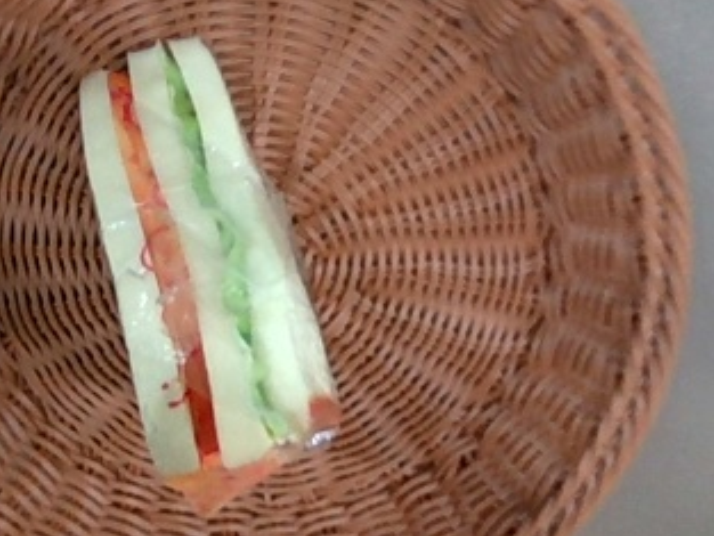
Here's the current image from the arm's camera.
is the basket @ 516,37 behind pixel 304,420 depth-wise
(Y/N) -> Y.
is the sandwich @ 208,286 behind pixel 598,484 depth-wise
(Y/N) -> N.
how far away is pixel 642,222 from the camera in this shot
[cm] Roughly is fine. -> 29 cm.
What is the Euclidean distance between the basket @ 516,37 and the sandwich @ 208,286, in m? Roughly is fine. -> 0.13 m.
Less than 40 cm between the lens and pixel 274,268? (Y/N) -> Y.
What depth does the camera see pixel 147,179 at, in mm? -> 269 mm.
